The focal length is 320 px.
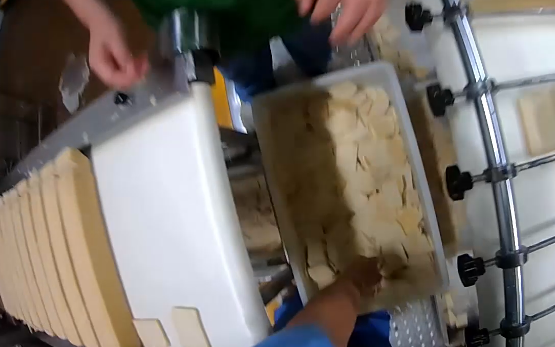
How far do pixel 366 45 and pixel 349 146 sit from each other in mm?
604

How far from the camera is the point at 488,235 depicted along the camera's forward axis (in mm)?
294

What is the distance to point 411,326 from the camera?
3.772 ft

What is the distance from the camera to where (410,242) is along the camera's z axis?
0.792 m

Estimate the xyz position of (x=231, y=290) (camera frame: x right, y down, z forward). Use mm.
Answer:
(-69, 167, 425)

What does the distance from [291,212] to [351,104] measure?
344 millimetres

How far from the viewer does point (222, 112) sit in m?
1.302

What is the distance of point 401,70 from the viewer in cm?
117.6

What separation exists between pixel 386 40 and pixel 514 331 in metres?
1.212

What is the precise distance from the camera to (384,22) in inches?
45.98

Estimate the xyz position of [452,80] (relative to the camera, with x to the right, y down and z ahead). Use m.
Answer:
(0.199, -0.106, 0.310)

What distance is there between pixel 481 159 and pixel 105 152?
576mm

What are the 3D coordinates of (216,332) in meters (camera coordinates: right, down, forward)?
(-0.101, 0.241, 0.432)

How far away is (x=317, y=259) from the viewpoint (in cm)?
84.0

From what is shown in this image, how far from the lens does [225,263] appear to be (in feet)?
1.406

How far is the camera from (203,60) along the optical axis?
1.491ft

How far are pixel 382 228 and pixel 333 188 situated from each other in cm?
17.3
